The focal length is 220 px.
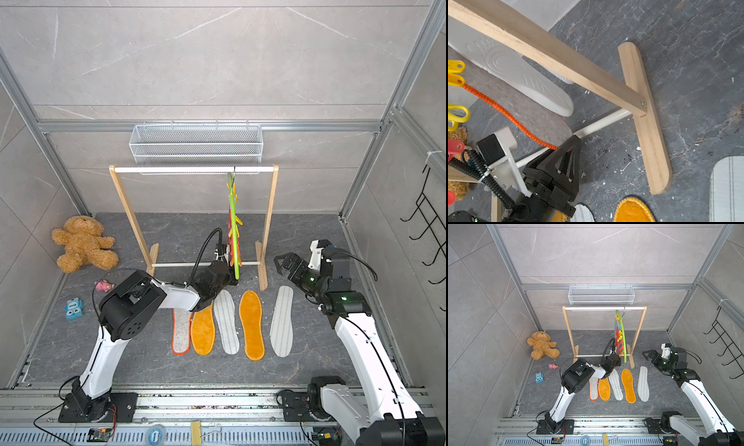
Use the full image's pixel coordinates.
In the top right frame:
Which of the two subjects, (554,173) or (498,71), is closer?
(498,71)

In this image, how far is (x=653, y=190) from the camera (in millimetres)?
282

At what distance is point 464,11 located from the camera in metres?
0.139

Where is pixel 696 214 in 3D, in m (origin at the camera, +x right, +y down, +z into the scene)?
(0.113, 0.111, 0.256)

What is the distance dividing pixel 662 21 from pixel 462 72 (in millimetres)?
285

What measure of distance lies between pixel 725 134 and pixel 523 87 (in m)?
0.252

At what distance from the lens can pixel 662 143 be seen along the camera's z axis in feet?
0.960

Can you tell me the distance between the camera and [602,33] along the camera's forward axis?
1.409ft

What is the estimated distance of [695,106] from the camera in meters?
0.288

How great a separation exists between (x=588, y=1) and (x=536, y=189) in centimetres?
37.6

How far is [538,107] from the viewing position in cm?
30.9

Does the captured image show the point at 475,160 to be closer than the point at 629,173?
Yes

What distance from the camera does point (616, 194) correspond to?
324 mm

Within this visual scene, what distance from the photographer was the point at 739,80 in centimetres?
26.6

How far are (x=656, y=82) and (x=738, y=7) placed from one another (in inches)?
4.76

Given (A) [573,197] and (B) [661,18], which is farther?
(B) [661,18]

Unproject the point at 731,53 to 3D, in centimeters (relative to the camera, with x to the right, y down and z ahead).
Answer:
(15.7, -6.2, 28.0)
